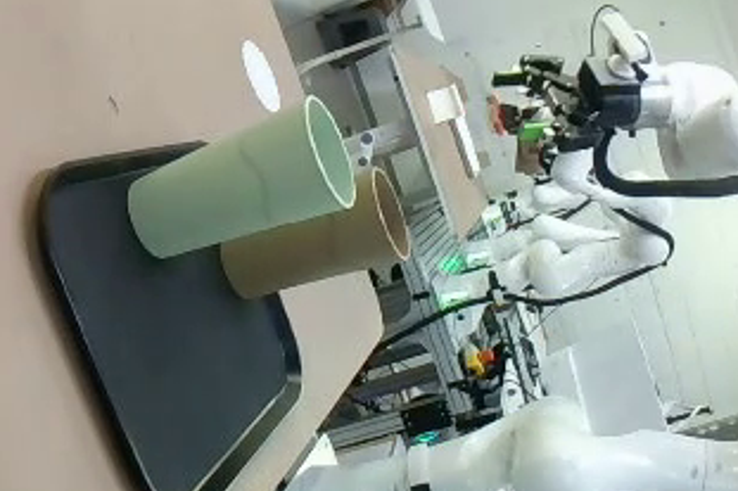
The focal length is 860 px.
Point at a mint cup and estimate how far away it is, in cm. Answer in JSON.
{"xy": [278, 171], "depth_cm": 58.3}
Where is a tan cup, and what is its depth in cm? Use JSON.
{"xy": [352, 240], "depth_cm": 72.0}
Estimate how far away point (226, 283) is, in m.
0.76
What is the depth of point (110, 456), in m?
0.53
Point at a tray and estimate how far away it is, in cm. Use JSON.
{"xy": [193, 366], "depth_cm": 66.4}
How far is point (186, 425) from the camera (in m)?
0.63
